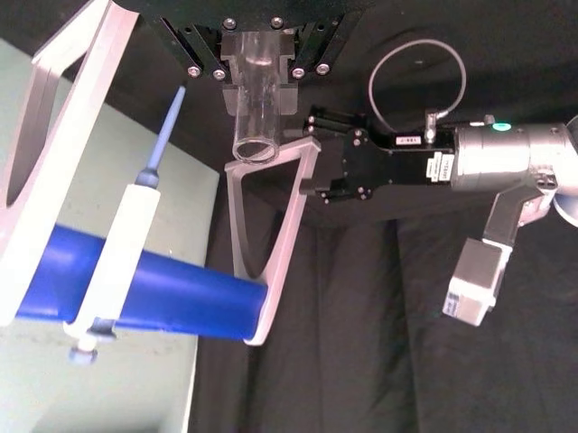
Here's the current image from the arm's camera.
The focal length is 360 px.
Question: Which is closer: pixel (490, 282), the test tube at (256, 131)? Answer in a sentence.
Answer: Comparing pixel (490, 282) and the test tube at (256, 131), the smaller distance from the camera belongs to the test tube at (256, 131).

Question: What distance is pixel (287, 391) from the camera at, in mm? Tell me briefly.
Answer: The distance between the lens and pixel (287, 391) is 746 mm.

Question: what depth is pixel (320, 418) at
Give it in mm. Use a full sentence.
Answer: The distance between the camera and pixel (320, 418) comes out to 699 mm.

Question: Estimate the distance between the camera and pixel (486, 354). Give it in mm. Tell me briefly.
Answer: Pixel (486, 354) lies at roughly 597 mm from the camera.

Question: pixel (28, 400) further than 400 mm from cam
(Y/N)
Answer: Y

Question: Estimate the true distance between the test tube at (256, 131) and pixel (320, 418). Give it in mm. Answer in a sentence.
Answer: From the test tube at (256, 131) to pixel (320, 418) it is 717 mm.

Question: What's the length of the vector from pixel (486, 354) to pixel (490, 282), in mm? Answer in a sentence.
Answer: The direct distance between pixel (486, 354) and pixel (490, 282) works out to 478 mm.

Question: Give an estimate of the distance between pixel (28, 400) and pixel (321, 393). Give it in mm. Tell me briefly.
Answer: The distance of pixel (28, 400) from pixel (321, 393) is about 511 mm.

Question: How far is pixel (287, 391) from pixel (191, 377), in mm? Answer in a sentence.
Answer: Pixel (191, 377) lies at a distance from pixel (287, 391) of about 252 mm.

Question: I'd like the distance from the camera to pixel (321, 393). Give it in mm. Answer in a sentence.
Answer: The estimated depth of pixel (321, 393) from the camera is 717 mm.

